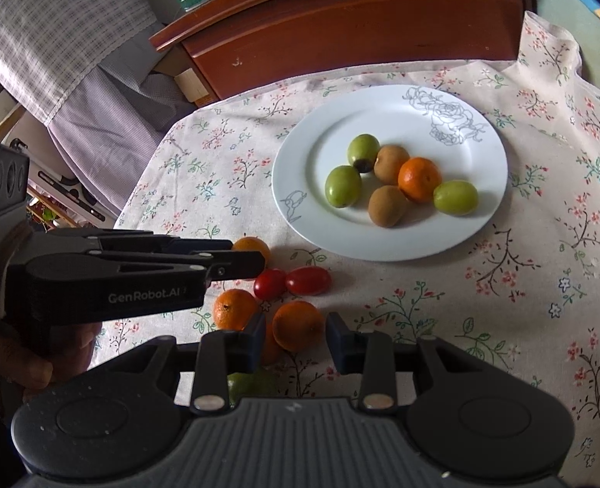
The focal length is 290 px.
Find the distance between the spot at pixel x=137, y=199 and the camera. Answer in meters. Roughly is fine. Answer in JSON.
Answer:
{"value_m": 0.36}
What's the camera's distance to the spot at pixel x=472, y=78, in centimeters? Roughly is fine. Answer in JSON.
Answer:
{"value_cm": 25}
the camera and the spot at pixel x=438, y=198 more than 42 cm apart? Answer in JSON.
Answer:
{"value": false}
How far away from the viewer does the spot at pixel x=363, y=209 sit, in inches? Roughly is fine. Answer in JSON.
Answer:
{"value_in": 8}
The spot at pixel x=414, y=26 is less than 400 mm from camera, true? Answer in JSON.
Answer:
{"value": true}
